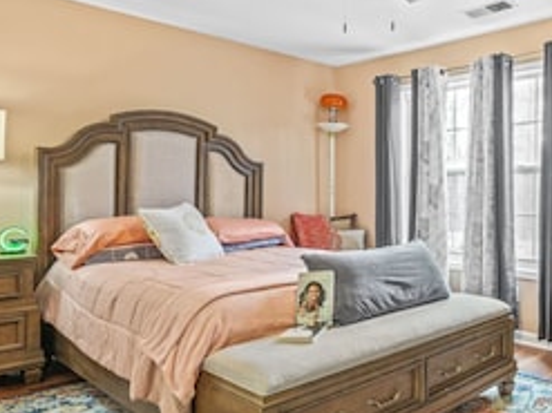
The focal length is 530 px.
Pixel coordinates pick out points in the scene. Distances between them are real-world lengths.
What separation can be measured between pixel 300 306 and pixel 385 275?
19.5 inches

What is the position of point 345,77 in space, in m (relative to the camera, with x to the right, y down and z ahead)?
(0.76, -1.34, 5.49)

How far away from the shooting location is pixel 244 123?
5102 mm

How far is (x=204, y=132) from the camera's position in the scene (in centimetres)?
484

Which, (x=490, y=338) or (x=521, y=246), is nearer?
(x=490, y=338)

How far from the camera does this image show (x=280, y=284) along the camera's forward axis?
109 inches

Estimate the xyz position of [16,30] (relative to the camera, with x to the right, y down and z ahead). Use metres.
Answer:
(-1.58, -1.19, 4.23)

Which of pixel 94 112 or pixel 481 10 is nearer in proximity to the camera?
pixel 481 10

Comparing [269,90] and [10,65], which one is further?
[269,90]

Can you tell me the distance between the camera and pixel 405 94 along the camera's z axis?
4818 millimetres

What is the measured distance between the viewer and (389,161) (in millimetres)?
4824

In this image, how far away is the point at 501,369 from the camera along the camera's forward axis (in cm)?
273

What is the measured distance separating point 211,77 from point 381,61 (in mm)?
1535

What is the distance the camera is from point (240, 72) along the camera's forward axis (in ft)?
16.6

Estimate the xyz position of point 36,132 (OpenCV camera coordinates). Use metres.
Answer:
(-1.48, -0.51, 4.30)

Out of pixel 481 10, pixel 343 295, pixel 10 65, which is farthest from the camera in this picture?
pixel 10 65

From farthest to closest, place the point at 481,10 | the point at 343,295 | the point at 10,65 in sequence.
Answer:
the point at 10,65 > the point at 481,10 > the point at 343,295

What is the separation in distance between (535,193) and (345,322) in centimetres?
232

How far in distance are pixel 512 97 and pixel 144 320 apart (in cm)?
294

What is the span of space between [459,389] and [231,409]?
3.70ft

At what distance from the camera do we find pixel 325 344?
2198 millimetres

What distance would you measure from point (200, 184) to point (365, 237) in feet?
5.14

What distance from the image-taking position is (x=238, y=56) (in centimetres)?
506
